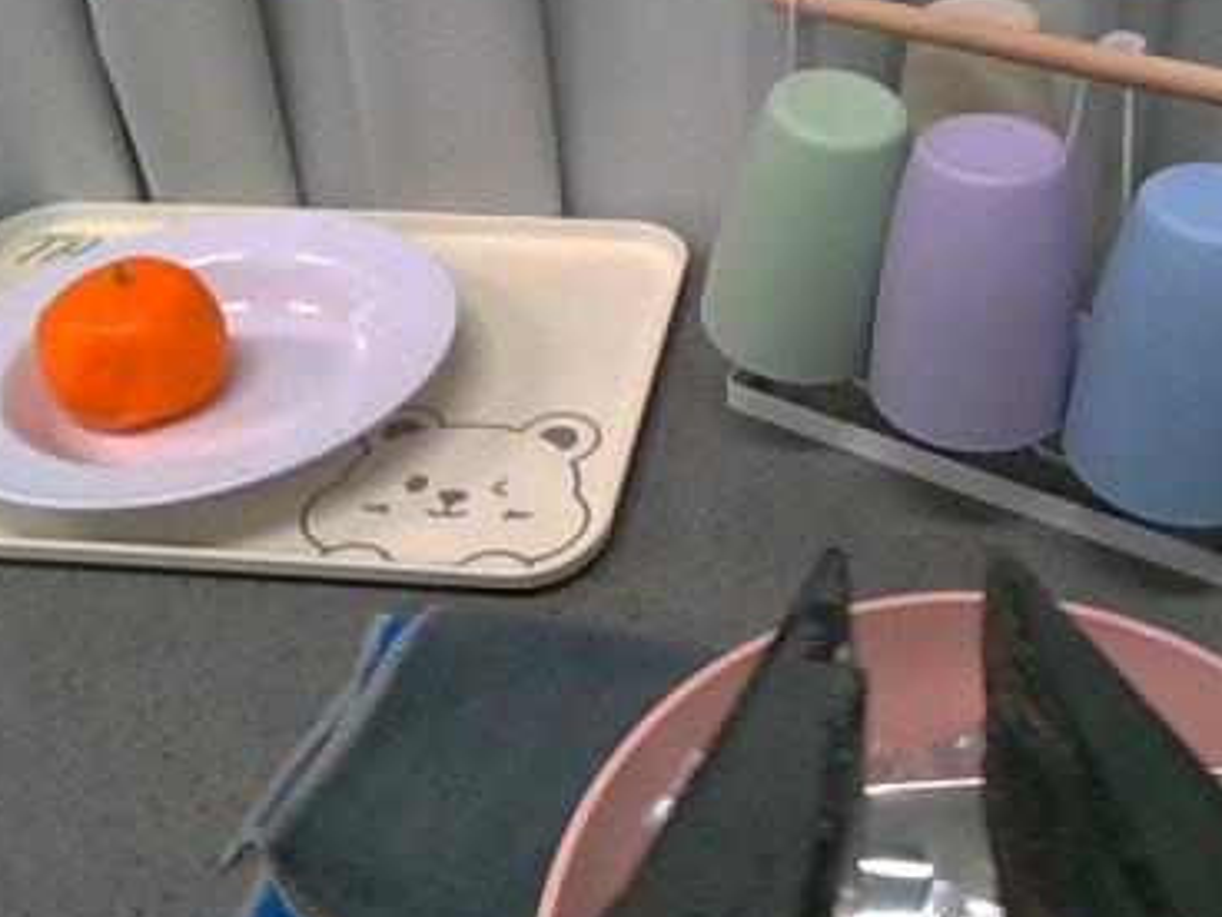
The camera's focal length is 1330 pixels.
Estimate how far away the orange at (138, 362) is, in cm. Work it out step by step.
Actual span ≈ 7.4 cm
Edge pixels: (100, 266), (163, 423)
Span in pixels = √((163 - 100)² + (423 - 266)²) = 169 px
Distance from the camera = focal length × actual span / span in pixels = 1330 × 7.4 / 169 = 58.2 cm
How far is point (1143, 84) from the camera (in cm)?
49.4
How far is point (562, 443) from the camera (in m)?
0.58
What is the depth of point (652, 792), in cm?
32.2
